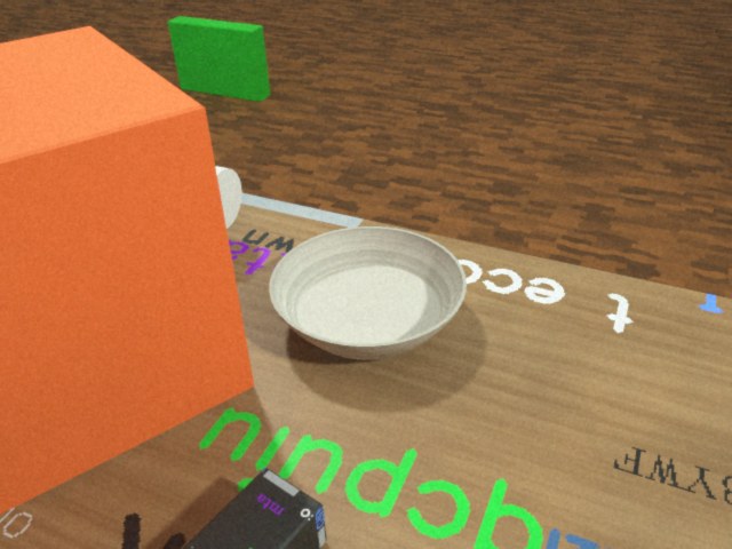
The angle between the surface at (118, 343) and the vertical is 0°.
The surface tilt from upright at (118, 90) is 90°.
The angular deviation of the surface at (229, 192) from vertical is 0°.
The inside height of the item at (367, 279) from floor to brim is 0.015 meters.
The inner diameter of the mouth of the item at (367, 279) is 0.078 meters.
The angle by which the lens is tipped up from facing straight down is 53°.
